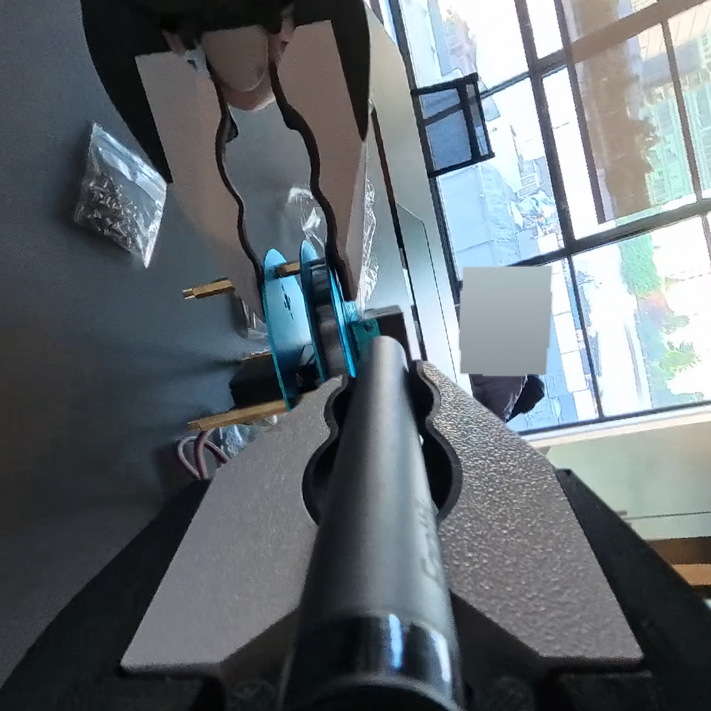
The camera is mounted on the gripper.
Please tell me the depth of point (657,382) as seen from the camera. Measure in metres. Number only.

3.14

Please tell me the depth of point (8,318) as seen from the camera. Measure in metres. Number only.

0.21

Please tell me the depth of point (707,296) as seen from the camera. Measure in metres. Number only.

3.02

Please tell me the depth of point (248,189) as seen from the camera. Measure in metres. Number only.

0.37

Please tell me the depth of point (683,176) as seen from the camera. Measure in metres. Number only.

3.10

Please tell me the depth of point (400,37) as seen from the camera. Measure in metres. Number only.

4.03

